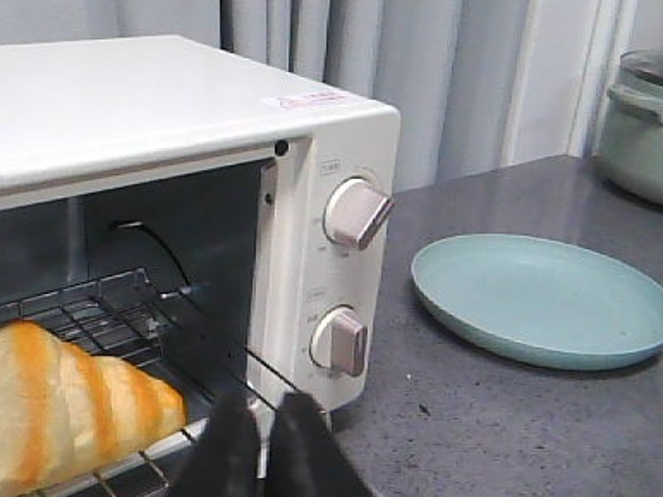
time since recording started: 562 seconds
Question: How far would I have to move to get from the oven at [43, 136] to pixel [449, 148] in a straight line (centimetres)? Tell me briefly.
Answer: Roughly 65.8 centimetres.

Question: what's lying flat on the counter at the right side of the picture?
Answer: it's a light teal plate.

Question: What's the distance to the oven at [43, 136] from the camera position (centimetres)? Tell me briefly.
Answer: I'd say 32.8 centimetres.

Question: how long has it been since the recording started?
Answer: it's been 562 seconds since the recording started.

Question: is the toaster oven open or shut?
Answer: it's open

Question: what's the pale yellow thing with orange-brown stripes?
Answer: a croissant, maybe a toy one

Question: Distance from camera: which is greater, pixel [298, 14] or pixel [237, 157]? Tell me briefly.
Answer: It would be pixel [298, 14].

